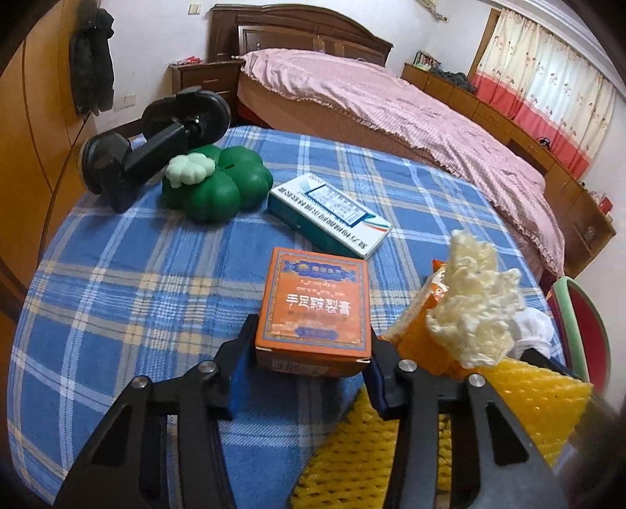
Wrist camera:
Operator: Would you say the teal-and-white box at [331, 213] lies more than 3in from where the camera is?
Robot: Yep
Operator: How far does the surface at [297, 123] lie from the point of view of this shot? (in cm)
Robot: It's roughly 102.7cm from the lens.
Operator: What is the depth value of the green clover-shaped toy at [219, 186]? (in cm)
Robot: 16.1cm from the camera.
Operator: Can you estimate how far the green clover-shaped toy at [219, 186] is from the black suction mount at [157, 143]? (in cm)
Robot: Looks like 8.2cm.
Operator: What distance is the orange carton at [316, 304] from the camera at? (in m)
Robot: Depth: 0.092m.
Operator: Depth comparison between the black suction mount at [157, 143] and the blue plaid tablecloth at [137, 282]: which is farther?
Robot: I'd go with the black suction mount.
